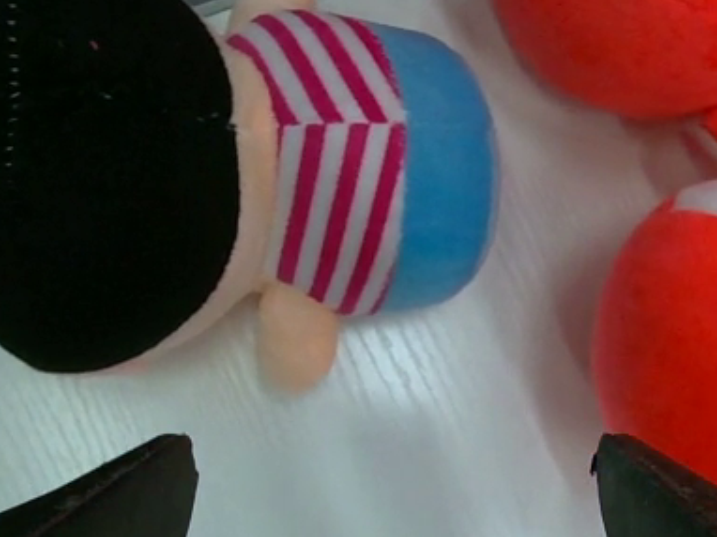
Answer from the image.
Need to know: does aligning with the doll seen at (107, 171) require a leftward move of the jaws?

Yep.

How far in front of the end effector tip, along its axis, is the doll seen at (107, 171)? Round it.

~0.07 m.

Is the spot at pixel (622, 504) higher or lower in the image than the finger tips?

Lower.

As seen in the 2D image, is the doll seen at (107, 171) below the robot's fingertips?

Nope.

